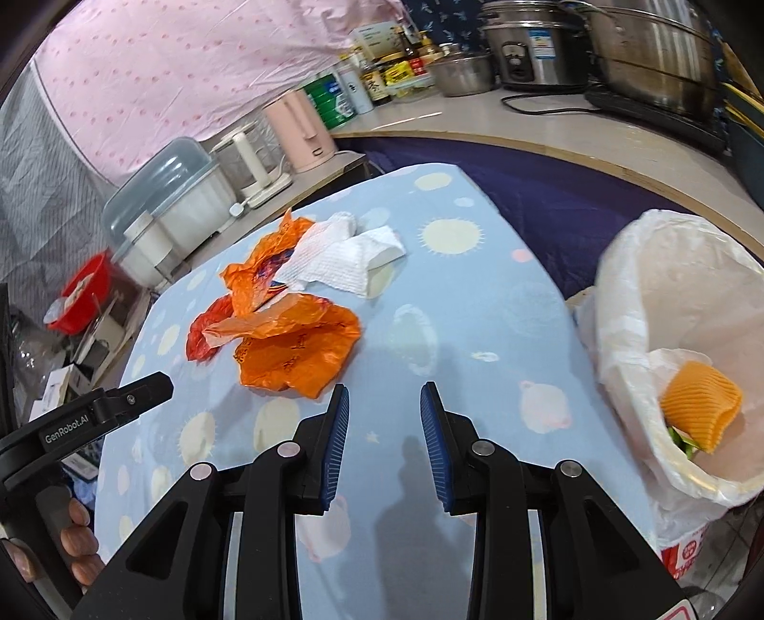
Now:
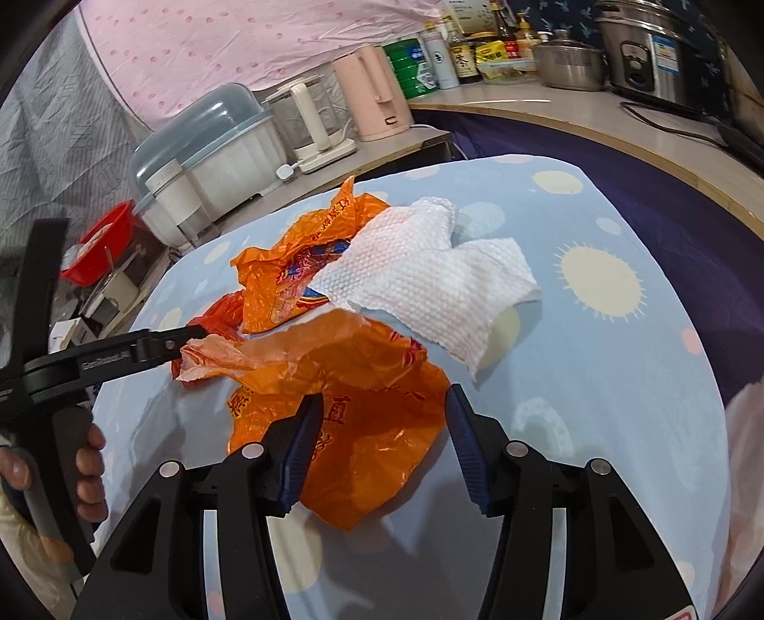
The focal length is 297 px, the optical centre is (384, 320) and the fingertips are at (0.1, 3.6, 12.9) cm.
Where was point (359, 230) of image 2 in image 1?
[299, 240]
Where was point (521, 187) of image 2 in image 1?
[404, 191]
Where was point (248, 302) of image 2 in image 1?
[235, 298]
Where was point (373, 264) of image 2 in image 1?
[309, 258]
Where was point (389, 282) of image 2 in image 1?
[318, 263]
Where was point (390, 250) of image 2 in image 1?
[318, 248]
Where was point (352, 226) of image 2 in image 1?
[294, 239]
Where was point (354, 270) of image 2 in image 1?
[299, 265]
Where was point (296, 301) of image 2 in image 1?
[267, 290]
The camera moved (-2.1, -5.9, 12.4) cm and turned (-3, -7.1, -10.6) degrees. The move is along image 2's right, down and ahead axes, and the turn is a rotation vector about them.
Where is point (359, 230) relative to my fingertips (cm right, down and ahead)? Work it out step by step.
Match in image 1: (299, 240)
Lens distortion: too large to triangulate
Estimated depth ≈ 20.9 cm
Right of the camera ≈ -1.8 cm
Down from the camera ≈ -6.6 cm
Offset = (right, down, depth) - fingertips = (-1.8, -6.6, 20.9) - (0.1, 3.6, 12.9) = (-1.9, -10.2, 8.0) cm
Is that point where the fingertips would close? no
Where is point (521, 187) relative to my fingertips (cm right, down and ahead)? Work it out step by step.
Match in image 1: (404, 191)
Lens distortion: too large to triangulate
Estimated depth ≈ 23.7 cm
Right of the camera ≈ 12.9 cm
Down from the camera ≈ -12.6 cm
Offset = (right, down, depth) - fingertips = (12.9, -12.6, 23.7) - (0.1, 3.6, 12.9) = (12.8, -16.2, 10.8) cm
Is that point where the fingertips would close? no
